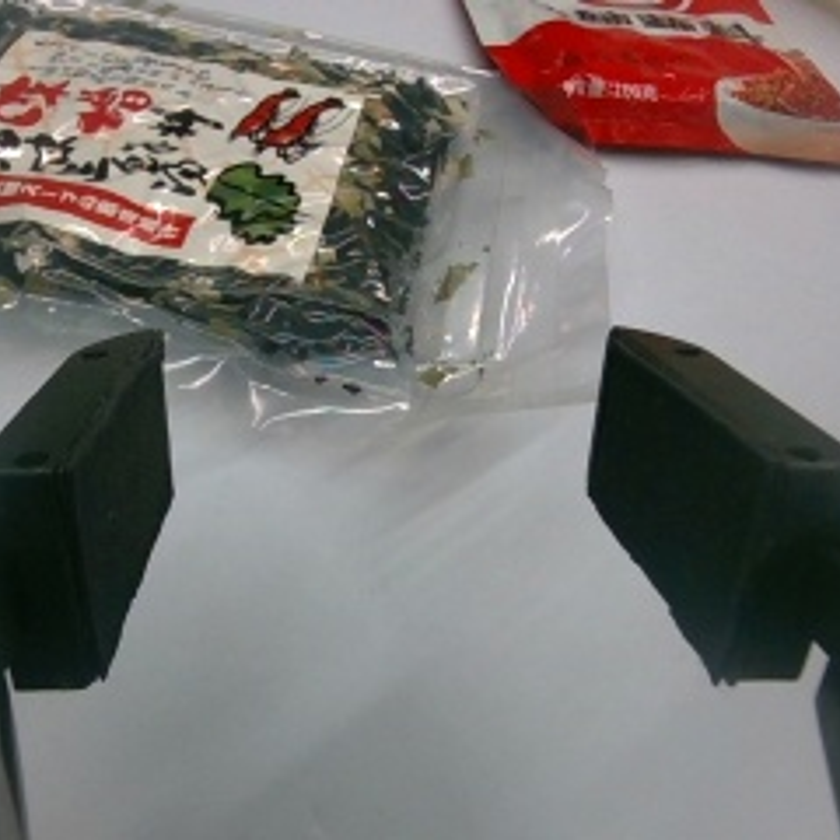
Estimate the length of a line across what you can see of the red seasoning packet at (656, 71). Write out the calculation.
Physical size ≈ 12.9 cm
Edge pixels: (494, 58), (832, 86)
Size in pixels = √((832 - 494)² + (86 - 58)²) = 339 px
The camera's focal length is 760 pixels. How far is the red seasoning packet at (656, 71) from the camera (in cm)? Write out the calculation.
Distance = focal length × physical size / size in pixels = 760 × 12.9 / 339 = 28.9 cm
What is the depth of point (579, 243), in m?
0.22
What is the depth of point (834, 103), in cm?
27.9
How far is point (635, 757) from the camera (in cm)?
15.1
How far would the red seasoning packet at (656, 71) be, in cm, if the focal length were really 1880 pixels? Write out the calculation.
Distance = focal length × physical size / size in pixels = 1880 × 12.9 / 339 = 71.5 cm
